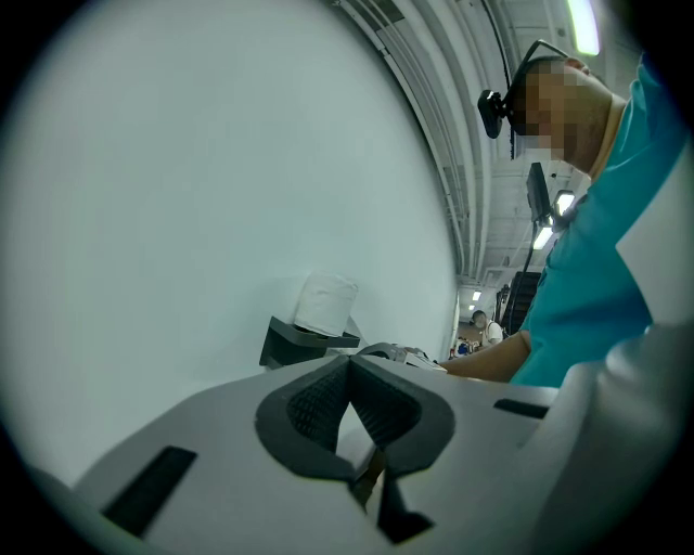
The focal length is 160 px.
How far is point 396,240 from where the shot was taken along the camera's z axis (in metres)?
0.68

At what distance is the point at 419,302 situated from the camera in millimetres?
1004

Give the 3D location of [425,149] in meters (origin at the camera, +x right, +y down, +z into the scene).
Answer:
(0.678, -1.096, 1.125)

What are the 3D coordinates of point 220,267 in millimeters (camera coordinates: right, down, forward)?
(-192, -13, 214)

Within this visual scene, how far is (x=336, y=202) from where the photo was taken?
0.40m

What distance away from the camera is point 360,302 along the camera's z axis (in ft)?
1.62

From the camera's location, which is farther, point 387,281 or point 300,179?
point 387,281

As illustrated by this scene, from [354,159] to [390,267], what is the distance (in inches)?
16.20

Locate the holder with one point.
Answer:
[298,346]

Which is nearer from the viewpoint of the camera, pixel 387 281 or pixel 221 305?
pixel 221 305

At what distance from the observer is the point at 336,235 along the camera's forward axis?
404mm

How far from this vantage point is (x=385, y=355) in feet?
1.13

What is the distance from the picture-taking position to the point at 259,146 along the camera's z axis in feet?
0.76

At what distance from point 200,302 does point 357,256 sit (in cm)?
38.6

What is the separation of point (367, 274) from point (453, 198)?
1749 mm

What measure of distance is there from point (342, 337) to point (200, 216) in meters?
0.31

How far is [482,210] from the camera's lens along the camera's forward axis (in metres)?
1.57

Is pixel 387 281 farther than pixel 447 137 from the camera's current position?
No
